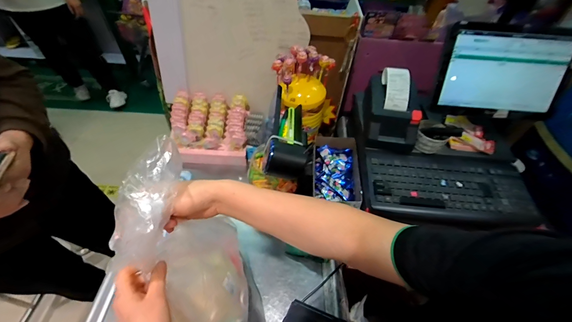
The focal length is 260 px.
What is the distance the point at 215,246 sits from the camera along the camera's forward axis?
0.47 meters

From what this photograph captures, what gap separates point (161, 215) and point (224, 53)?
0.59 m

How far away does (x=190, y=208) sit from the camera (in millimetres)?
340

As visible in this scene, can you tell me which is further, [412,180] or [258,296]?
[412,180]

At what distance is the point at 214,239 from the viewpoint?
1.570ft

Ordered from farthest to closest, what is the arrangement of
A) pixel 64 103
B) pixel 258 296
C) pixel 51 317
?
pixel 64 103 > pixel 51 317 > pixel 258 296

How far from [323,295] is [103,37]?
275.0cm

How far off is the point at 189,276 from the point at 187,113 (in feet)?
1.74

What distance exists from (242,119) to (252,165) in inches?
7.63

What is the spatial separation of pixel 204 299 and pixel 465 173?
651 mm

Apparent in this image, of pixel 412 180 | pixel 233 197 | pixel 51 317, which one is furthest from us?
pixel 51 317

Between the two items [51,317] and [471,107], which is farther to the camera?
[51,317]

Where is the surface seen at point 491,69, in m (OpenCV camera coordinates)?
(0.491, -0.218, 0.620)

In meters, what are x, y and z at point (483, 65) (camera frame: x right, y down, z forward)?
(0.458, -0.221, 0.604)

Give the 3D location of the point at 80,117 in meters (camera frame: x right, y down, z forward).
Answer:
(-1.605, -0.343, 2.028)

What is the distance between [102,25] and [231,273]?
264.6 centimetres

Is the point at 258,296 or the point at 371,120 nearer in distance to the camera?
the point at 258,296

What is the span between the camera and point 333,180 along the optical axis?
73.9cm

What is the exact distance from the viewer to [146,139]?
90.67 inches

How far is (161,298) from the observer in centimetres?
32.4

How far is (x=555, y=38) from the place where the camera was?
55.3cm

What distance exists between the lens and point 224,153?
0.80 m

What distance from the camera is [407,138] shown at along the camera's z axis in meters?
0.65
